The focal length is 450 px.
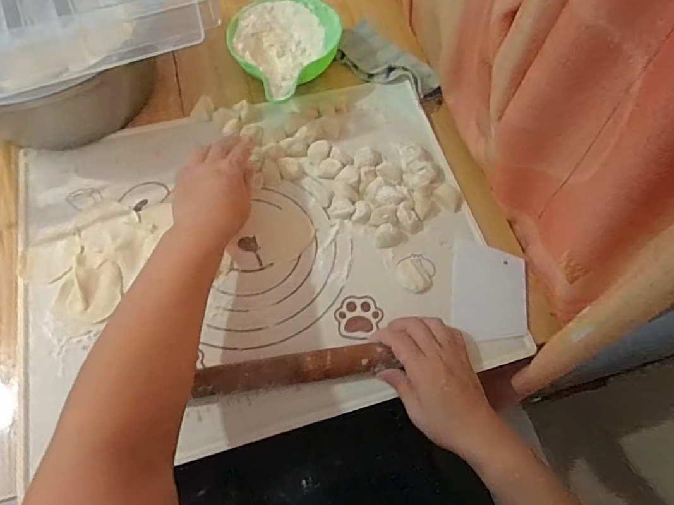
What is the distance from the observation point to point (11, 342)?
45.0 cm

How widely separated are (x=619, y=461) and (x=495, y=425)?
0.533m

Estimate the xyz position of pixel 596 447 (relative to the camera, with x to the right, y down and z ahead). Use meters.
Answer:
(0.458, 0.345, 0.792)

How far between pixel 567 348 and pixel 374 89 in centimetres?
40.4

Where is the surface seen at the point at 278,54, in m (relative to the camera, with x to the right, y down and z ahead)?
(-0.079, -0.269, 0.609)

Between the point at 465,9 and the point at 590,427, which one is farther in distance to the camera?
the point at 590,427

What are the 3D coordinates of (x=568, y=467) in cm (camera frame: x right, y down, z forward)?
(44.5, 41.3, 86.1)

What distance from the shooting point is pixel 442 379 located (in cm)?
39.5

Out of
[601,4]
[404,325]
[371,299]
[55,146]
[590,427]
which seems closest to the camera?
[601,4]

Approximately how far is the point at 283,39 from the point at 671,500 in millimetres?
840

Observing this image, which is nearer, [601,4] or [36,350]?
[601,4]

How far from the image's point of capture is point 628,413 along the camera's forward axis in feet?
2.309

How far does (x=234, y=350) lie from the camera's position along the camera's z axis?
17.89 inches

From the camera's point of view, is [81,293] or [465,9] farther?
[465,9]

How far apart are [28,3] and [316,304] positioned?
454 mm

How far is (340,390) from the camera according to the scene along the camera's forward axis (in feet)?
1.447

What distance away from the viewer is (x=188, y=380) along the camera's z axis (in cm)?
34.0

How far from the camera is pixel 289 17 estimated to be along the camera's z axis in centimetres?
61.8

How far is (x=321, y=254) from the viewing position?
50.5cm

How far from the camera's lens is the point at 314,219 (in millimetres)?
525

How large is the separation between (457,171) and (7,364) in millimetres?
545

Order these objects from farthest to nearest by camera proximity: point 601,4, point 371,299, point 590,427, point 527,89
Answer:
1. point 590,427
2. point 371,299
3. point 527,89
4. point 601,4

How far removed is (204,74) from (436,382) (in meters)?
0.509
